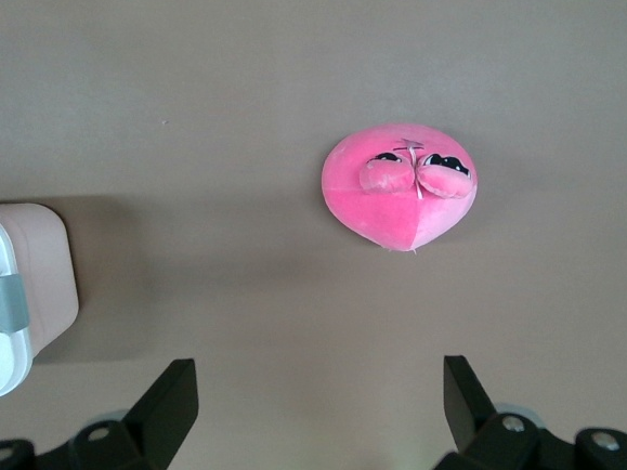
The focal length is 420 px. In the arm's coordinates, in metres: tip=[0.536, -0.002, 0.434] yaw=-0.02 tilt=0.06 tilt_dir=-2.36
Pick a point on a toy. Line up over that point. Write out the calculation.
Toy: pixel (397, 180)
Where the gripper would land: (349, 217)
Gap right in the image ≈ 0.049 m
Gap up in the image ≈ 0.052 m
Image right, in the arm's axes = (cos(yaw), sin(yaw)) = (cos(-0.02), sin(-0.02)) = (1.000, -0.020)
Image up, in the arm's axes = (-sin(yaw), cos(yaw)) = (0.020, 1.000)
Move = gap right × image right + gap up × image up = 0.049 × (1.000, -0.020) + 0.052 × (0.020, 1.000) = (0.050, 0.051) m
New position = tip + move = (0.536, -0.002) + (0.050, 0.051) = (0.586, 0.049) m
Length of the move = √(0.050² + 0.051²) = 0.071 m
Lined up to begin with (within 0.02 m)? 0.071 ≥ 0.02, so no
